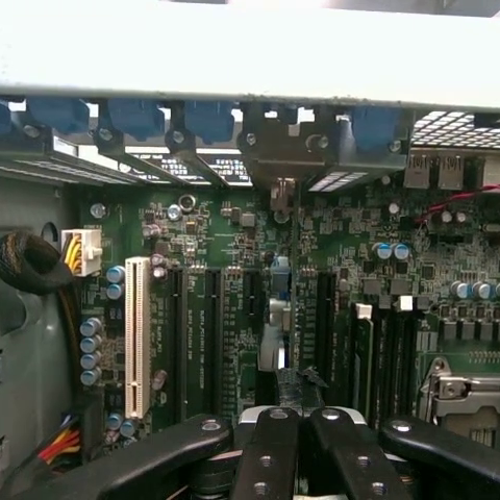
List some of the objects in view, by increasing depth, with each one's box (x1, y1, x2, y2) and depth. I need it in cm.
- blue plastic clip: [107, 98, 166, 142], 10.3 cm
- blue plastic clip: [184, 101, 234, 145], 10.4 cm
- blue plastic clip: [26, 97, 90, 134], 10.4 cm
- blue plastic clip: [351, 106, 400, 152], 10.5 cm
- white power connector: [61, 229, 103, 277], 21.2 cm
- white PCI slot: [125, 257, 151, 419], 21.8 cm
- blue capacitor: [105, 266, 125, 284], 22.1 cm
- blue capacitor: [105, 283, 124, 300], 22.1 cm
- blue capacitor: [392, 243, 410, 260], 22.2 cm
- blue capacitor: [373, 243, 393, 259], 22.2 cm
- blue capacitor: [80, 335, 101, 354], 22.2 cm
- blue capacitor: [79, 318, 102, 336], 22.2 cm
- blue capacitor: [80, 351, 101, 370], 22.2 cm
- blue capacitor: [80, 368, 101, 386], 22.3 cm
- black RAM slot: [164, 269, 188, 423], 22.4 cm
- blue capacitor: [106, 413, 124, 431], 22.6 cm
- blue capacitor: [120, 420, 138, 438], 22.6 cm
- black RAM slot: [316, 272, 336, 404], 22.6 cm
- black RAM slot: [203, 269, 224, 415], 22.7 cm

